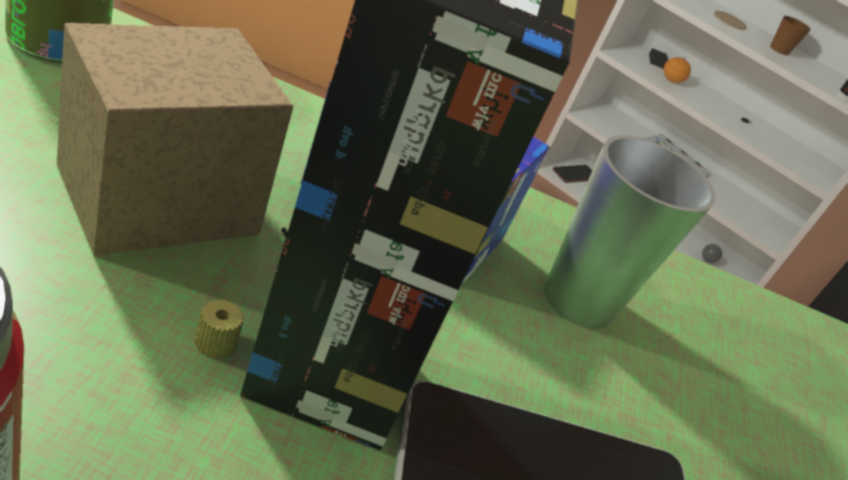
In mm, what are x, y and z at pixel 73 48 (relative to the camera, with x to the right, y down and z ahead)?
(-175, -96, 406)

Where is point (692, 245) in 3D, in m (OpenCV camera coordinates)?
(0.800, 0.016, 2.418)

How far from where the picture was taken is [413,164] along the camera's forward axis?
0.295 meters

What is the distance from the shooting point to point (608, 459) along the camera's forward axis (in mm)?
423

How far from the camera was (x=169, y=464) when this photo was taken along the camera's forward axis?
0.349 metres

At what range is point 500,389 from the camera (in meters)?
0.448

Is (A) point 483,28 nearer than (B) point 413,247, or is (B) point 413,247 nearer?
(A) point 483,28

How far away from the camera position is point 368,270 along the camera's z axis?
1.074ft

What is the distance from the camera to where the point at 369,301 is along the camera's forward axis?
33.7 centimetres

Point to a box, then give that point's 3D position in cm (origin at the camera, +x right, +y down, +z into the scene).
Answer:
(167, 134), at (-12.5, -5.1, 39.6)

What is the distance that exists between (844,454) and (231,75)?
429 mm

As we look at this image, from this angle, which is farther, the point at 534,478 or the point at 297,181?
the point at 297,181

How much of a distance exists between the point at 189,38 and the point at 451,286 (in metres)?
0.223

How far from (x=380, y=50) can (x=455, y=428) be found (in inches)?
8.21

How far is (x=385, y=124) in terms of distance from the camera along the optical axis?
0.945 feet

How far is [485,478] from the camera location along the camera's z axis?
38.8cm

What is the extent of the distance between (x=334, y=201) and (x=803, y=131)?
7.105ft

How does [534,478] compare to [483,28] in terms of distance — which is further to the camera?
[534,478]

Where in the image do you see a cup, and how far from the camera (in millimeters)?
[624,228], 458 millimeters
